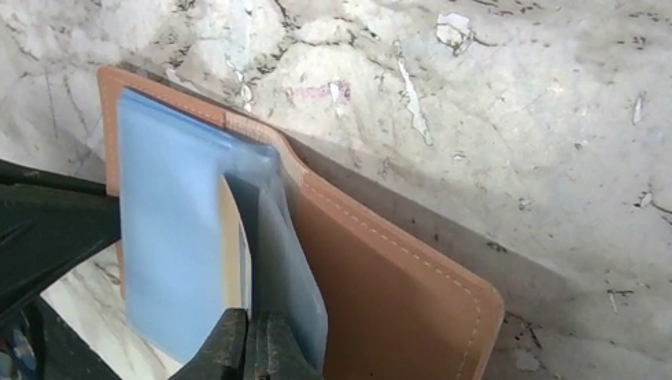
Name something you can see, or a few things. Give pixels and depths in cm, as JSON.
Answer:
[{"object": "holder", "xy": [383, 312], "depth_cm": 14.9}]

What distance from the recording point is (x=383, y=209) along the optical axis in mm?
151

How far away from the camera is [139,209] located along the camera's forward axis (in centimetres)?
20.3

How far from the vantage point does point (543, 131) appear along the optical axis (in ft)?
0.392

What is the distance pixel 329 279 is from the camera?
6.31 inches

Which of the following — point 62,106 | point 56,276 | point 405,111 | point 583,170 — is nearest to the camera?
point 583,170

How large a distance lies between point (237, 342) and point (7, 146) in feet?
0.837

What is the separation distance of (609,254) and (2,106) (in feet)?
0.951

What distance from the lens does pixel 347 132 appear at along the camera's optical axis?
0.151 m

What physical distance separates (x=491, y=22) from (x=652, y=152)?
38 millimetres

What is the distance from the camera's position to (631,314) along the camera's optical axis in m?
0.118

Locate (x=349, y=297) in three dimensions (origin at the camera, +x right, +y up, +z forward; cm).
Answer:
(0.3, -2.8, 15.7)

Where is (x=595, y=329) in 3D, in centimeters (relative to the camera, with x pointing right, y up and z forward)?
(5.2, -2.9, 12.3)

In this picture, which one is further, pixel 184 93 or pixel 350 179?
pixel 184 93

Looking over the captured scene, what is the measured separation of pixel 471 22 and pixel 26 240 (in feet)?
0.550

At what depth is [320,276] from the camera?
6.38 inches

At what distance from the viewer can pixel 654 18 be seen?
0.103 meters
